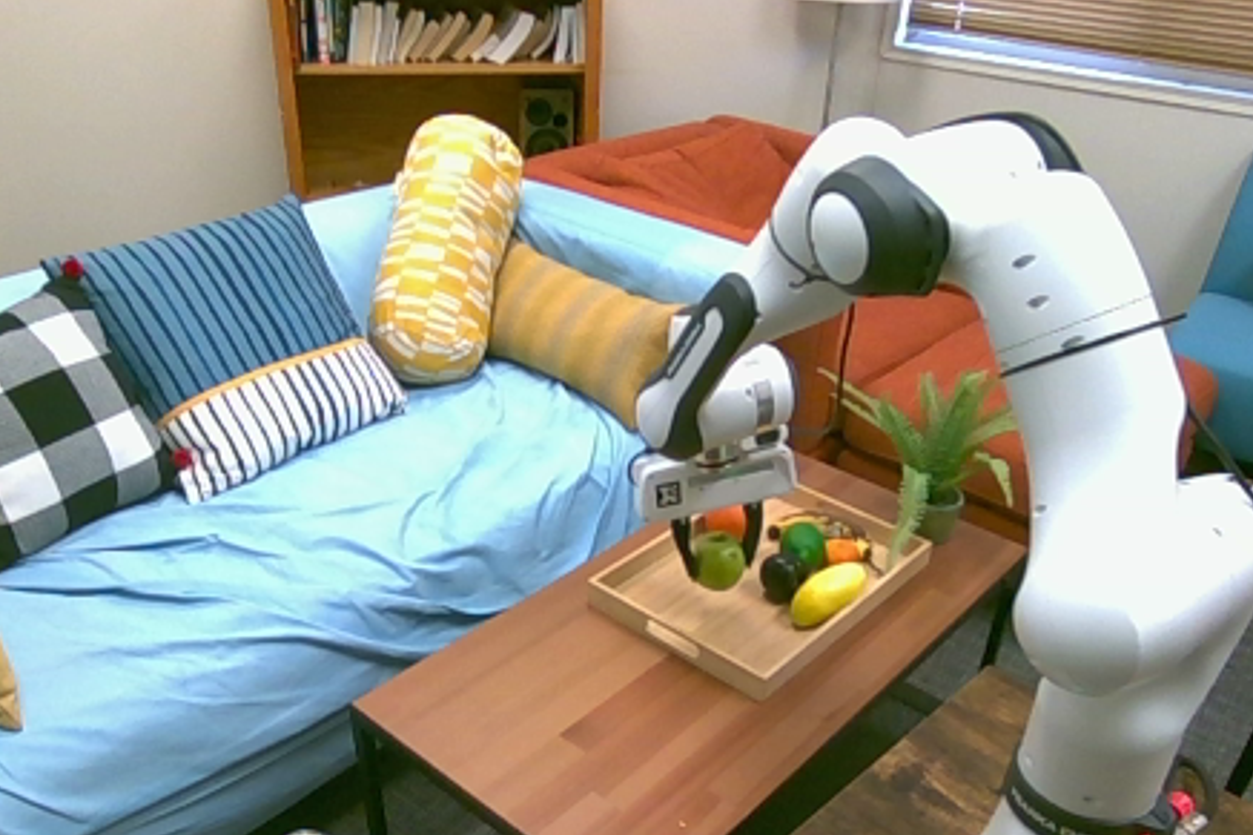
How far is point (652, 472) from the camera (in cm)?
135.2
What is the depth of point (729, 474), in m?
1.377
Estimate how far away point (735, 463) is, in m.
1.368
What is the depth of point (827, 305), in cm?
103.1
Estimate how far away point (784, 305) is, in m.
1.033
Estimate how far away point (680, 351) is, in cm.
113.4
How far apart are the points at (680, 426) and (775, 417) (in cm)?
12.1
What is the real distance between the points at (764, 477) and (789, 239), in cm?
42.8
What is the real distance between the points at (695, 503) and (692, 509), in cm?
0.8
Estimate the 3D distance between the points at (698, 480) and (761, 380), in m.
0.198
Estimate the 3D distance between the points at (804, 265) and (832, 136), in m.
0.110
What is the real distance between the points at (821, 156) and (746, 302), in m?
0.147
